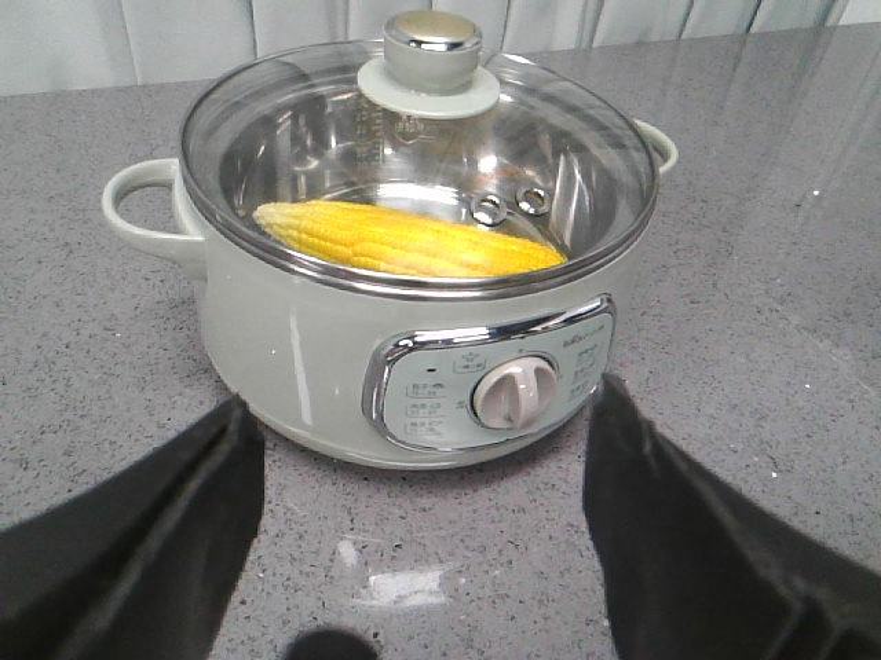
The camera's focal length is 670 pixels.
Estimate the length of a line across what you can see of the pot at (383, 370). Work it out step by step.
Real size ≈ 23.7 cm
Edge pixels: (184, 119), (607, 361)
Size in pixels = √((607 - 184)² + (361 - 119)²) = 487 px
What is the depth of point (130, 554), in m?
0.073
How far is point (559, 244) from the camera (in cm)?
40.3
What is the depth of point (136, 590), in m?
0.074
